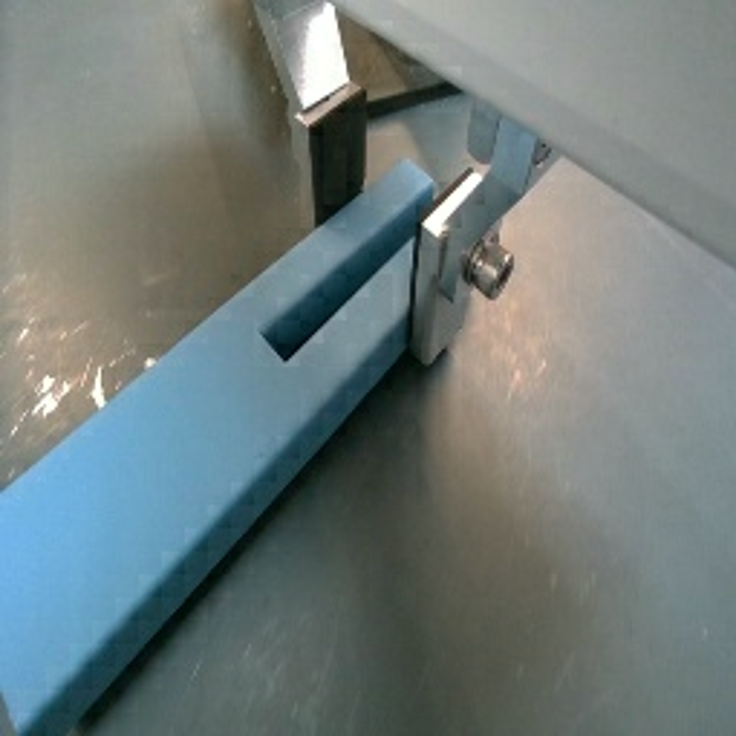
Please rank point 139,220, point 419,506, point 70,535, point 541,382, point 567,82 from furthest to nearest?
1. point 139,220
2. point 541,382
3. point 419,506
4. point 70,535
5. point 567,82

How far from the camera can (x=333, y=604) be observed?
110 mm

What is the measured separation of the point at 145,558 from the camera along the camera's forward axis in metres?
0.09

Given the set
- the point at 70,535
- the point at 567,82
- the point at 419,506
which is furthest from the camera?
the point at 419,506

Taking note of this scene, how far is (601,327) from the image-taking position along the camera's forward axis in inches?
6.09

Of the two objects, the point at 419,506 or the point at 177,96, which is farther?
the point at 177,96

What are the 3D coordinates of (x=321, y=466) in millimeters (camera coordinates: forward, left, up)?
(127, 13, -21)

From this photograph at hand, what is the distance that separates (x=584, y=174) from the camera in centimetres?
19.4

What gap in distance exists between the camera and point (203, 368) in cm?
11.3

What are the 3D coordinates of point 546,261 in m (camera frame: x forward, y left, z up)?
(0.169, -0.067, 0.030)

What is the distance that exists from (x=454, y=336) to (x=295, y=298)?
0.06 metres

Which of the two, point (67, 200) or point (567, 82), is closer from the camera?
point (567, 82)

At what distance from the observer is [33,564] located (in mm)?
89

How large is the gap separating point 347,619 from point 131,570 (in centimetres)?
4.9

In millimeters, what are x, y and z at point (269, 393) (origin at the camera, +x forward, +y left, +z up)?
(112, 24, -5)

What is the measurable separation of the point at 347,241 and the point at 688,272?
0.13 meters

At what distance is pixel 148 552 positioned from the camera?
93mm

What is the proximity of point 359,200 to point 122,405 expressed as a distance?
0.08 metres

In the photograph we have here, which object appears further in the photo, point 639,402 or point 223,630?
point 639,402

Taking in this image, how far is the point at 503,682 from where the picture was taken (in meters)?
0.10

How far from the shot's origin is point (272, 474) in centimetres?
10.8
